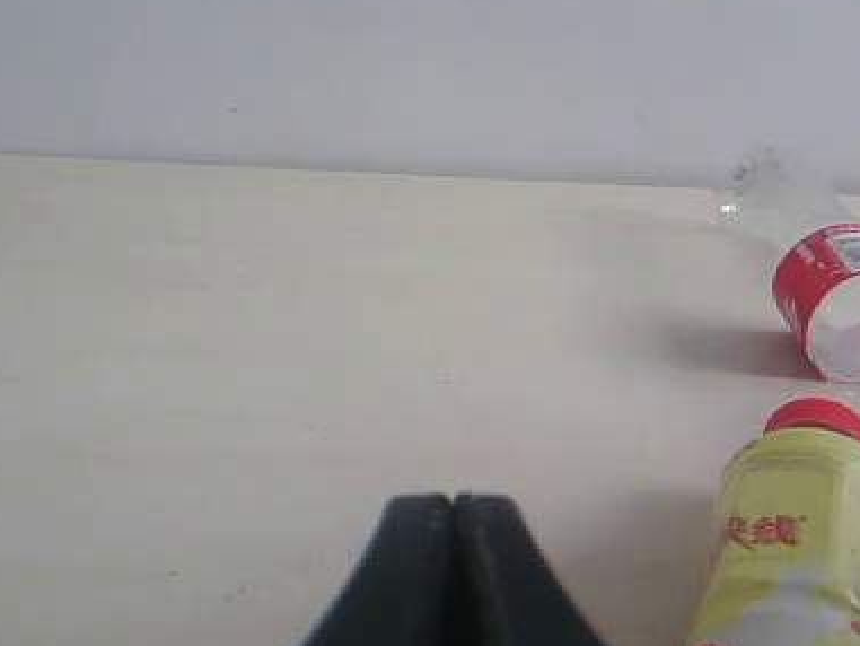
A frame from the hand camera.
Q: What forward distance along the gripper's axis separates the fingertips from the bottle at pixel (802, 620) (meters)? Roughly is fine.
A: 0.16 m
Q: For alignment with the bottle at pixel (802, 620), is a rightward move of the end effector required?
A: Yes
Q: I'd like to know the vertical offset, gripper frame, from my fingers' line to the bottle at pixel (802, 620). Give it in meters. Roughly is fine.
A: Down: 0.13 m
